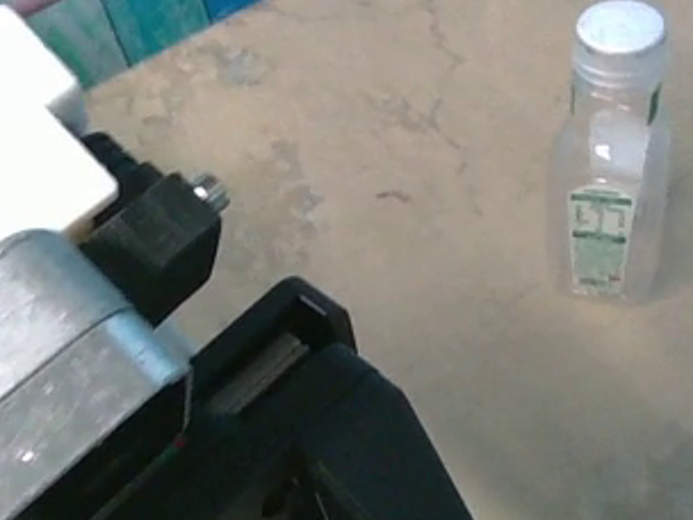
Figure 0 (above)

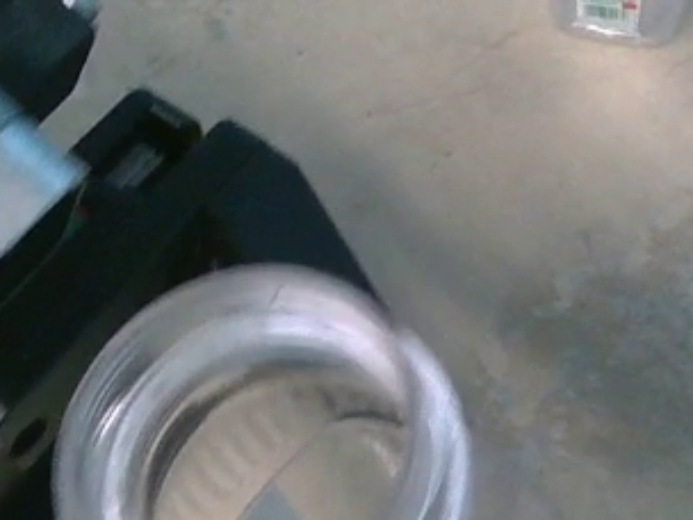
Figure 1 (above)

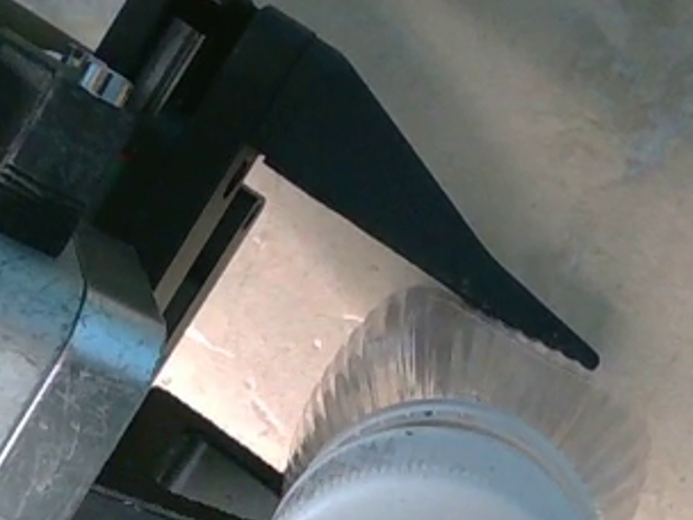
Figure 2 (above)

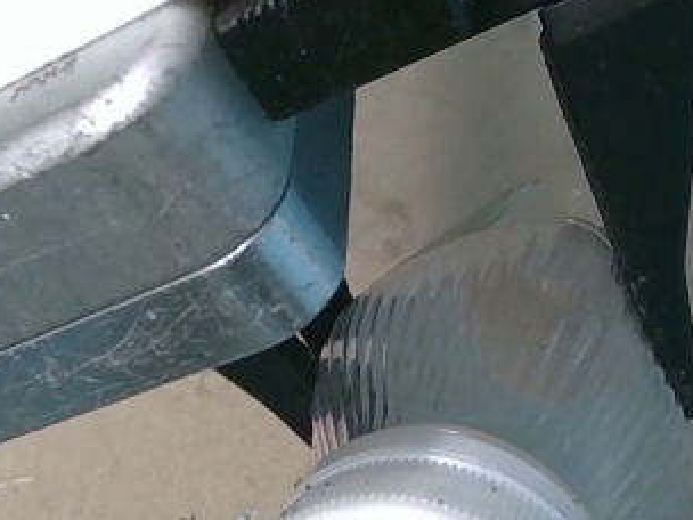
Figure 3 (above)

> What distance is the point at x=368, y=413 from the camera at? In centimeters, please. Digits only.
13.4
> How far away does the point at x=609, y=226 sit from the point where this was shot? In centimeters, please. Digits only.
12.6
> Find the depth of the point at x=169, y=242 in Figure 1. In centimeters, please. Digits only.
15.6
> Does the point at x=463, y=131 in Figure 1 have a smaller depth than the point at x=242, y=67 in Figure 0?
yep
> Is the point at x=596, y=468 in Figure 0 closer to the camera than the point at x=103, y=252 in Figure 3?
nope
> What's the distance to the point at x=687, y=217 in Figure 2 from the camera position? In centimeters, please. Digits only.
28.0
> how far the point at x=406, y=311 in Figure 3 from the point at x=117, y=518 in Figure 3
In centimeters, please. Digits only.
23.8
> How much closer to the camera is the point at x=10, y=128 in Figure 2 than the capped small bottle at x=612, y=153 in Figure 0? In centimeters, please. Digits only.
31.5
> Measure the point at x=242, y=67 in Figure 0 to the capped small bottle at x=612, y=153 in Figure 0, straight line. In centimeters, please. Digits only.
35.2
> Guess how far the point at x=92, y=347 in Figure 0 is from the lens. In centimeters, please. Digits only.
9.1
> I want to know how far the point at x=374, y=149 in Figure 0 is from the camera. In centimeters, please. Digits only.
59.7
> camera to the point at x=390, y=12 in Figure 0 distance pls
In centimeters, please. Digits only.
69.6
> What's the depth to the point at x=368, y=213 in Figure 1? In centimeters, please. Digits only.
36.7
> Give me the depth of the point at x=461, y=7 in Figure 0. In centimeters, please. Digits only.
68.5
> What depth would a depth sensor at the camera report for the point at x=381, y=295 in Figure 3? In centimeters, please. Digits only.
15.0
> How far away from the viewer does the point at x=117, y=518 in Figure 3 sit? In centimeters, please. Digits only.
34.0
